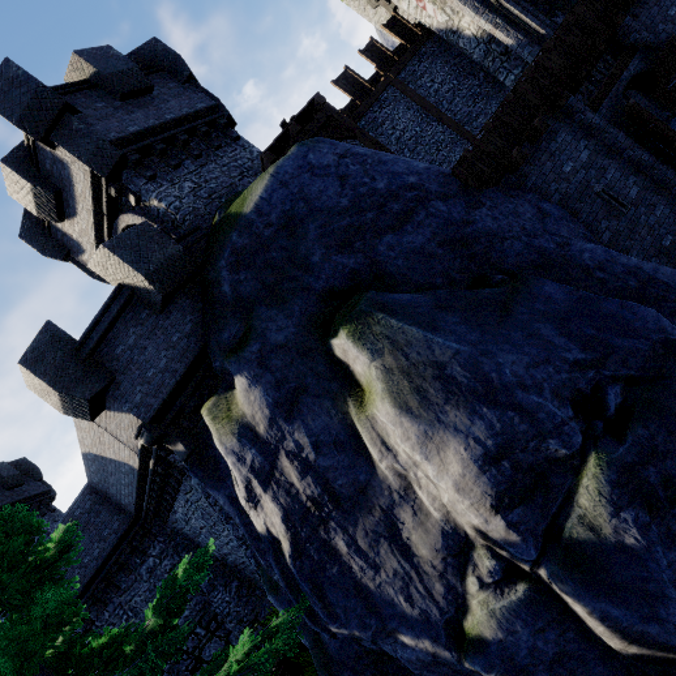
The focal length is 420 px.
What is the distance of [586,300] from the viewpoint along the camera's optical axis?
695 centimetres

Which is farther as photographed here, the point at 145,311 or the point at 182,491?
the point at 182,491

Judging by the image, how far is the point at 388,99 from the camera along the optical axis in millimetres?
17678

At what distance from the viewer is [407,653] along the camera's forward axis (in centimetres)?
670

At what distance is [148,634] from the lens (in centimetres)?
627

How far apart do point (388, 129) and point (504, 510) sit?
16.2m

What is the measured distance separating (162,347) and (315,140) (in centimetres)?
654

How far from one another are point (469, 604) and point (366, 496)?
215cm

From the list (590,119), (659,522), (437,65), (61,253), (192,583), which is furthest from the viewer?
(437,65)

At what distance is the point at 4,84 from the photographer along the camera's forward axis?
444 inches

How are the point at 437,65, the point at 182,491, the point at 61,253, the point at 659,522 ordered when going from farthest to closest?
the point at 437,65 > the point at 61,253 > the point at 182,491 > the point at 659,522

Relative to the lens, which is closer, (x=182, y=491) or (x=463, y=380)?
(x=463, y=380)

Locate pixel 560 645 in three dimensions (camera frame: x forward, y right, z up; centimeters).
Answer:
(555, 299, -412)

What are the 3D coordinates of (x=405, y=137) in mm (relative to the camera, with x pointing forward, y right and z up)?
(17469, 2851, 8448)

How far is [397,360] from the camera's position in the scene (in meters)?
6.67

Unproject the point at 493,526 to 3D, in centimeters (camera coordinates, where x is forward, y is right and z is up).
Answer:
(576, 217, -261)

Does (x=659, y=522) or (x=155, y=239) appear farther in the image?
(x=155, y=239)

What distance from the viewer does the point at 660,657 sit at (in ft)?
16.2

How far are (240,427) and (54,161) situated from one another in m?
10.4

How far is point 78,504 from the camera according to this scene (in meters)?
18.6

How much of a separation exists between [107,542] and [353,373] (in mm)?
17214

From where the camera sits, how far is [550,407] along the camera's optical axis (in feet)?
18.2

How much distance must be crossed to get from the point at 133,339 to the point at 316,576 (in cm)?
698
